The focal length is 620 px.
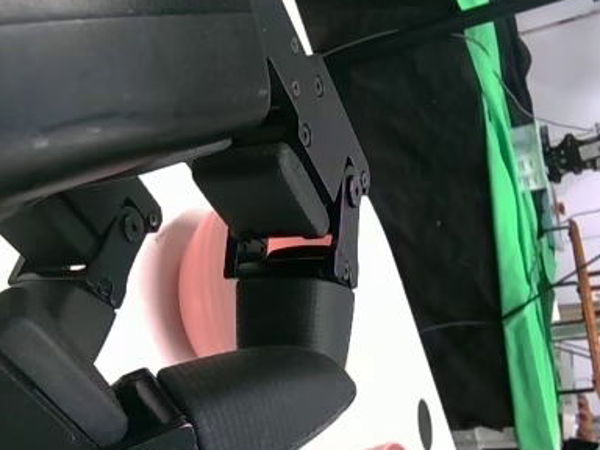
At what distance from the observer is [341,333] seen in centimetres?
13.4

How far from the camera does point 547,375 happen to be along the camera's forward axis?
3.941 ft

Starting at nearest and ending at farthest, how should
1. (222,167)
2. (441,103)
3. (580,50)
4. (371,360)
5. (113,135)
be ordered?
(113,135), (222,167), (371,360), (441,103), (580,50)

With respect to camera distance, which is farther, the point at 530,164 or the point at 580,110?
the point at 580,110

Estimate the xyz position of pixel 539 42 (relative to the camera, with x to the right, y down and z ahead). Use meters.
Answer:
(0.928, -0.701, 2.489)

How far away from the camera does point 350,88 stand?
1.053 meters

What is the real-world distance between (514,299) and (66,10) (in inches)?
42.56

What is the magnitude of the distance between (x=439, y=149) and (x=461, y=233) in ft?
0.476

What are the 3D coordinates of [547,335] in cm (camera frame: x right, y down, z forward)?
(52.8, 23.6, 131.8)

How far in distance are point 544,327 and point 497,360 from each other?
0.206 meters

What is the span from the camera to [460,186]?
1.030 m

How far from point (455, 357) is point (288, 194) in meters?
1.096

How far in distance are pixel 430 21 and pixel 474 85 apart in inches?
4.71

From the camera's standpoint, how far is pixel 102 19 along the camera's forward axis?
0.227 feet

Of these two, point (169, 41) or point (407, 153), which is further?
point (407, 153)

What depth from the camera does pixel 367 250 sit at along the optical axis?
616 mm

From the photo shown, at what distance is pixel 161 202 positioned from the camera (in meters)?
0.303

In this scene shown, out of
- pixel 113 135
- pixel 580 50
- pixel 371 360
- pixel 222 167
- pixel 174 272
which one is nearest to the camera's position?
pixel 113 135

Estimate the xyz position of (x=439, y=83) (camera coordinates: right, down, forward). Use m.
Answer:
(0.220, -0.222, 1.009)

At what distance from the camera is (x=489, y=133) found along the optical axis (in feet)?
3.289

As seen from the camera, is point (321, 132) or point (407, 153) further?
point (407, 153)

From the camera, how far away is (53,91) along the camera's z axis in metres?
0.065

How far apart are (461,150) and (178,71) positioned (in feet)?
3.233
